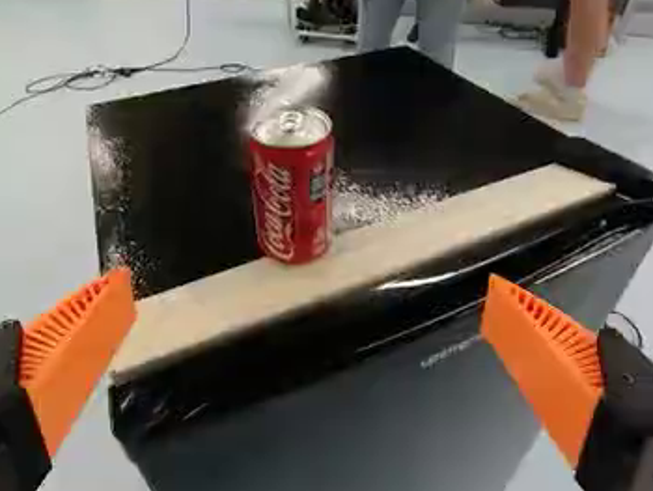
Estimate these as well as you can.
Prompt: What does the red drink can @ [288, 140] measure across (inches)? Round it. Don't use digits.
Response: Two inches.

Prompt: Okay, and how long is the red drink can @ [288, 140] (inches)? Round it. Don't use digits.
Response: Four inches.

Prompt: Distance from the pale strip @ [213, 308] to the red drink can @ [288, 140] (inches)? Round it. Don't use digits.
Response: Five inches.

